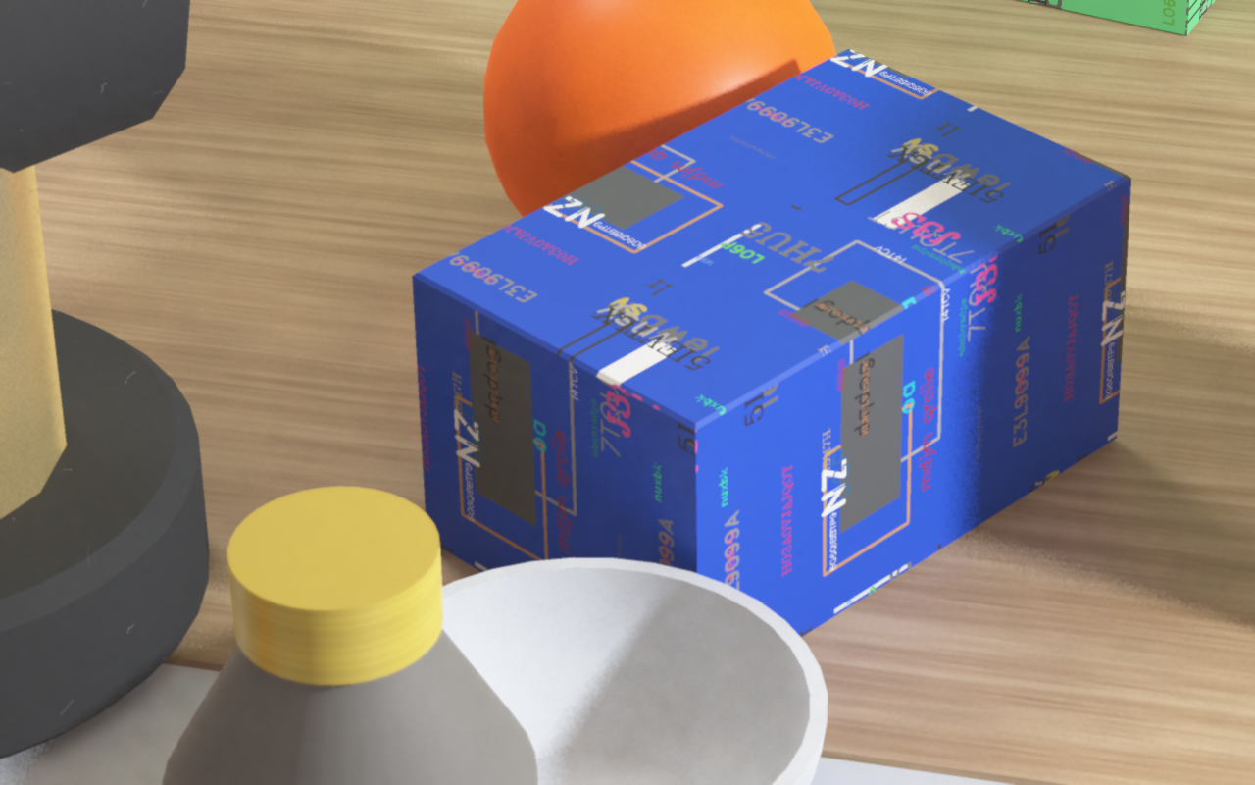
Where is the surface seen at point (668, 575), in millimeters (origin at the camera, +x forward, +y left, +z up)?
(754, -7, -33)

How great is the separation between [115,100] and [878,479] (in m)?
0.162

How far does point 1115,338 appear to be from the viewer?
0.829 m

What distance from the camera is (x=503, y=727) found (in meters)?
0.607

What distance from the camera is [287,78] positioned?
976 mm

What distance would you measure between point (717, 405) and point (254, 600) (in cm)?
18.0

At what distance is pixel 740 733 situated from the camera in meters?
0.747

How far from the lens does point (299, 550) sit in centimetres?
58.9

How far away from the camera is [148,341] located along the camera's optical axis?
2.896ft

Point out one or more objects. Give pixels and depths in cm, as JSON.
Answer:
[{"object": "box", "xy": [779, 344], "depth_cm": 76.2}]

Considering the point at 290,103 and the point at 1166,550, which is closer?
the point at 1166,550

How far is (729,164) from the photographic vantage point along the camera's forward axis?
816mm

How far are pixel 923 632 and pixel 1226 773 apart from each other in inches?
2.69

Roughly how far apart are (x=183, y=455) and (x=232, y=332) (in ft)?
0.330

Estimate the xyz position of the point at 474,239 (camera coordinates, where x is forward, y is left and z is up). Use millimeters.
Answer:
(915, 34, 33)

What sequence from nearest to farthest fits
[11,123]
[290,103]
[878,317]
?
[11,123], [878,317], [290,103]

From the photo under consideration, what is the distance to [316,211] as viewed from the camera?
0.926m

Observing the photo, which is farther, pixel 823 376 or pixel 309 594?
pixel 823 376
